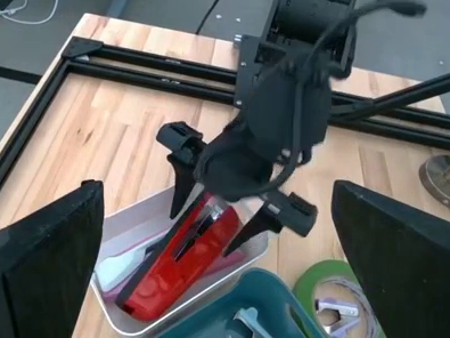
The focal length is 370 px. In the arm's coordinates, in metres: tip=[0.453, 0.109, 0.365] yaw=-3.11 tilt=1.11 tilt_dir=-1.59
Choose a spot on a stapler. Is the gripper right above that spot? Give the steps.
Stapler: pixel (180, 252)
Spot straight below the gripper: below the picture
Offset right in the picture ≈ 0.009 m
Offset up in the picture ≈ 0.125 m
Picture right, in the arm's axes = (cos(yaw), sin(yaw)) = (cos(-3.11), sin(-3.11)) = (-1.000, -0.032)
Picture up, in the arm's axes = (-sin(yaw), cos(yaw)) = (0.032, -1.000)
Move = offset right × picture right + offset up × picture up = 0.009 × (-1.000, -0.032) + 0.125 × (0.032, -1.000) = (-0.005, -0.125) m
New position = tip + move = (0.453, 0.109) + (-0.005, -0.125) = (0.448, -0.016) m
Distance to move = √((-0.005)² + (-0.125)²) = 0.125 m
Lined up (within 0.02 m)? 0.125 ≥ 0.02, so no
